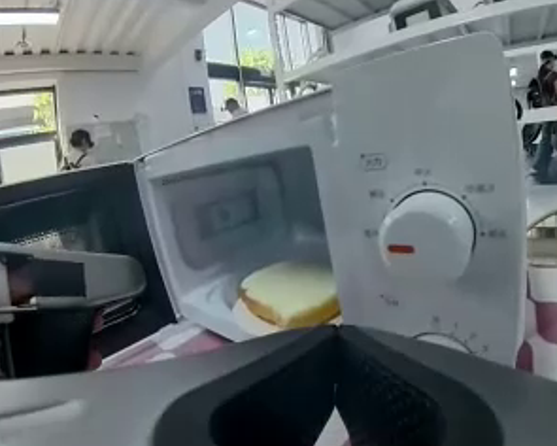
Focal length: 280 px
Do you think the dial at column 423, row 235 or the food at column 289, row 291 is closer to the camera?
The dial.
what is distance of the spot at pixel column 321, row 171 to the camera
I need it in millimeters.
178 millimeters.
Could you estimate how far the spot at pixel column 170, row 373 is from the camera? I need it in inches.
3.1 inches.
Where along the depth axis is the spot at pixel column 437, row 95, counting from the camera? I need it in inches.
3.5 inches.
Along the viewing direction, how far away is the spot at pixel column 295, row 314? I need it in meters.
0.232 meters.
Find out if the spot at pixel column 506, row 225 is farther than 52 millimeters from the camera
Yes.
